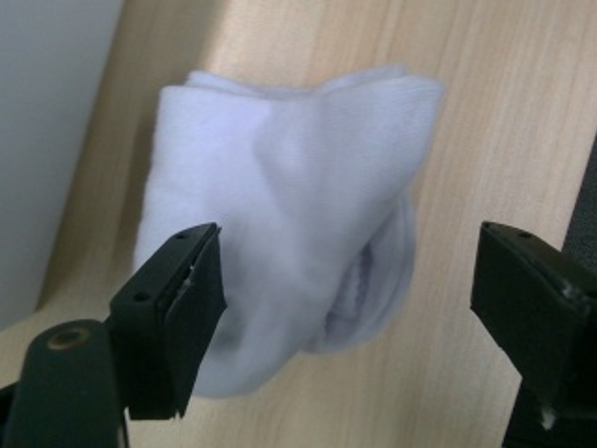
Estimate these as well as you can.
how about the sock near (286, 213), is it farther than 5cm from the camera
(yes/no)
yes
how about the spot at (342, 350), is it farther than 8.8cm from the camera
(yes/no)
yes
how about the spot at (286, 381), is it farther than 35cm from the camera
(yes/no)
no
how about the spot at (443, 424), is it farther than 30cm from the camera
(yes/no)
no
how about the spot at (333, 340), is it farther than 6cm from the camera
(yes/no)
yes
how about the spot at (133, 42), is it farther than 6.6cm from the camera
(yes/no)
yes
